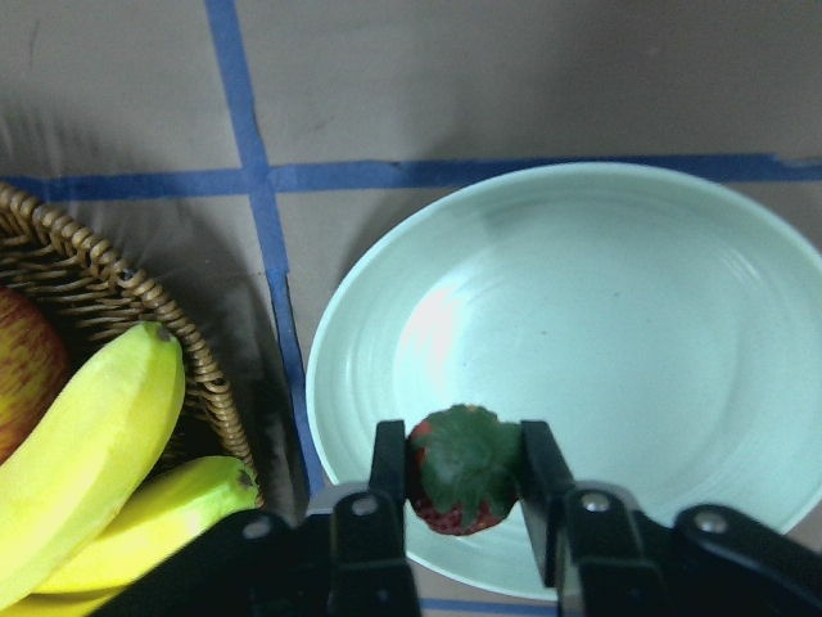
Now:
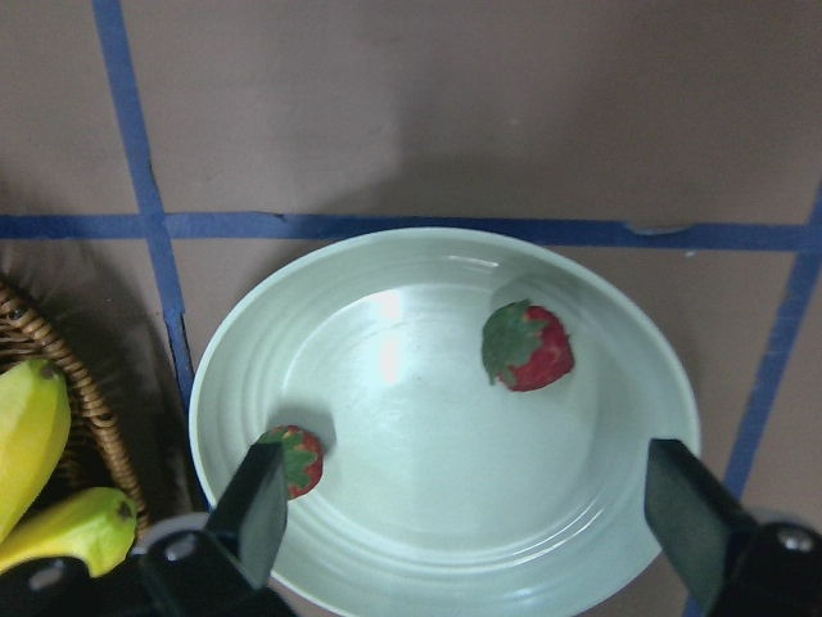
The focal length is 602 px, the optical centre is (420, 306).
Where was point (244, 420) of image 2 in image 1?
[353, 382]
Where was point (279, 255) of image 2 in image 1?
[394, 205]
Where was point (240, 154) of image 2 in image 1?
[353, 98]
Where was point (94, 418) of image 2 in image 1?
[207, 383]
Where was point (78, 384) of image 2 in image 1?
[192, 348]
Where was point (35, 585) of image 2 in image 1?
on the gripper
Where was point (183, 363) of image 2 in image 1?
[285, 325]
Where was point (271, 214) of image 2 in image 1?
[385, 162]
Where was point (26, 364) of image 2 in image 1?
[141, 326]
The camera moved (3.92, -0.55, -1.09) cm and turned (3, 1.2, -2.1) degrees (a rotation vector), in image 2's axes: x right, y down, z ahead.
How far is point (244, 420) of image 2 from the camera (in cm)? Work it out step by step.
Match in image 1: (353, 382)
Lens distortion: small
Without the rotation = (353, 382) rotated by (-3, -1.2, 2.1) degrees = (336, 412)
Disparity in x = 336 - 244 = 92 px
Pixels from centre = 336 - 420 = -84 px
Depth = (focal length * move right - pixels from centre * move ahead) / disparity = (602 * 3.92 - (-84) * (-1.09)) / 92 = (2359.84 - 91.56) / 92 = 2268.28 / 92 = 24.7 cm
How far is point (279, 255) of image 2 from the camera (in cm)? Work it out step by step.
Match in image 1: (394, 205)
Lens distortion: small
Without the rotation = (394, 205) rotated by (-3, -1.2, 2.1) degrees = (385, 236)
Disparity in x = 385 - 279 = 106 px
Pixels from centre = 385 - 420 = -35 px
Depth = (focal length * move right - pixels from centre * move ahead) / disparity = (602 * 3.92 - (-35) * (-1.09)) / 106 = (2359.84 - 38.15) / 106 = 2321.69 / 106 = 21.9 cm
